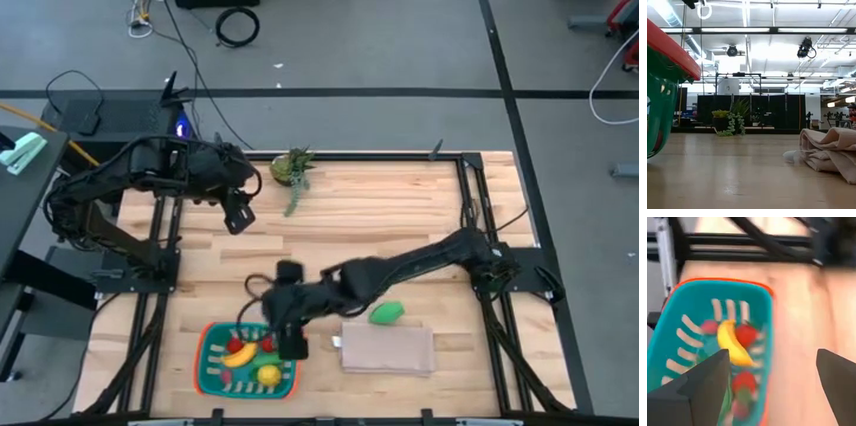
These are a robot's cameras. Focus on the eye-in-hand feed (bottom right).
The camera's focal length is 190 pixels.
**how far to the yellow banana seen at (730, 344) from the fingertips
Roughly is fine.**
Around 21 centimeters to the yellow banana seen at (730, 344).

